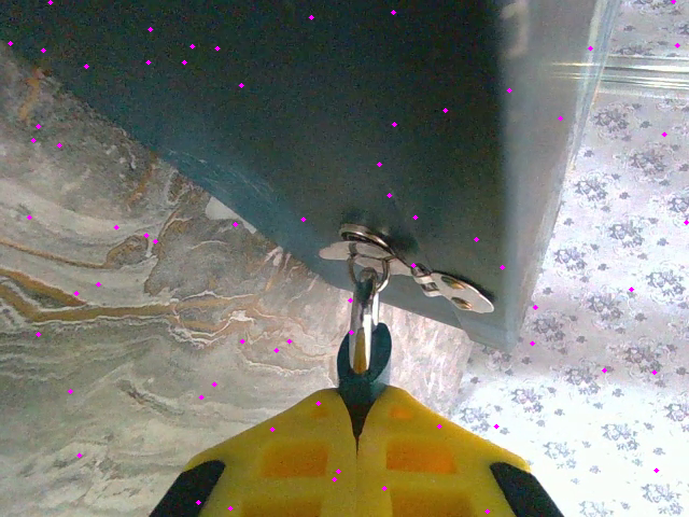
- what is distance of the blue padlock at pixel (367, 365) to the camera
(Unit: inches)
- about 3.5 inches
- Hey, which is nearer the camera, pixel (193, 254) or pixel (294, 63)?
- pixel (294, 63)
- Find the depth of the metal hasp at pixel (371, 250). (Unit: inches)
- about 3.6 inches
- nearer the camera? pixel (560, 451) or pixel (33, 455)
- pixel (33, 455)
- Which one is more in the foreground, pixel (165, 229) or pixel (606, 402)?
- pixel (165, 229)
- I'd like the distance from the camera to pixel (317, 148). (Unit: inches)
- about 2.4 inches
